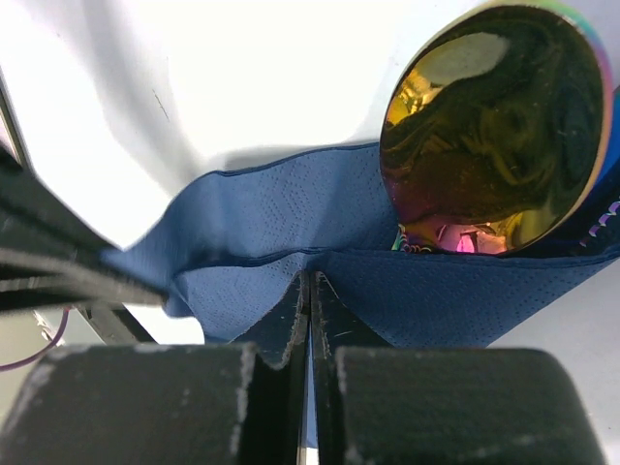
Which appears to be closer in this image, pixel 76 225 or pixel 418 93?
pixel 418 93

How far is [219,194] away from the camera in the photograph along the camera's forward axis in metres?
0.16

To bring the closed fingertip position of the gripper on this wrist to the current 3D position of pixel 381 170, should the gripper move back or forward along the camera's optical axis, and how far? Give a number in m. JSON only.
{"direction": "back", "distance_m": 0.044}

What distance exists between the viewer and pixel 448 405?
0.101 ft

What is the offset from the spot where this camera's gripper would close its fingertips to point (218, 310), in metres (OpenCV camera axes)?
(-0.047, 0.021, 0.039)

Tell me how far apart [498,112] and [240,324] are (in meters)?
0.15

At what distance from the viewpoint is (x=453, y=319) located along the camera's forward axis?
109 millimetres

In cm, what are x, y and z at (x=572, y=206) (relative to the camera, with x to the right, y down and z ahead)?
(5.1, -0.6, 7.5)

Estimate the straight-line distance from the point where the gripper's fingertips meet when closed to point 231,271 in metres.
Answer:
0.04

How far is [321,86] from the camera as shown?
4.36 inches

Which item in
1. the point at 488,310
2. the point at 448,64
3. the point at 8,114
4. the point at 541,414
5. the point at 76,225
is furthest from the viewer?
the point at 8,114

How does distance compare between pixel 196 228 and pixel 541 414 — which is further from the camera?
pixel 196 228

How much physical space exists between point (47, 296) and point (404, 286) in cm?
15.6

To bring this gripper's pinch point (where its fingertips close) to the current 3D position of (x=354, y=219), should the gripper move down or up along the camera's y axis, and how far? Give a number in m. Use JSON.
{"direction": "up", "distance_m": 0.022}

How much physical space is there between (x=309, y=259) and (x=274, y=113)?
0.05 metres

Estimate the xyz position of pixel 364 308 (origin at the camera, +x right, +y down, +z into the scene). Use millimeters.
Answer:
(18, 26, 133)

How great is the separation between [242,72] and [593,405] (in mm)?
144

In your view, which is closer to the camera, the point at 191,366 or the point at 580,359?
the point at 191,366

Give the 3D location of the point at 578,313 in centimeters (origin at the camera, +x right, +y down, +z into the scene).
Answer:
(6.5, 1.9, 9.3)

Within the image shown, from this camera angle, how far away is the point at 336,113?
11.1 centimetres

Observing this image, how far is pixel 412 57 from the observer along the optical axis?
0.09 m

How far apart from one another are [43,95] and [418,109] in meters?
0.27

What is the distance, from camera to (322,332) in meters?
0.09

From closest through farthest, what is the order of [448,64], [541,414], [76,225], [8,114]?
[541,414]
[448,64]
[76,225]
[8,114]

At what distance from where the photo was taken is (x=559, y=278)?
83mm

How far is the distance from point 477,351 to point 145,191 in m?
0.22

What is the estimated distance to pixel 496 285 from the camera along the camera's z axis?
9.4cm
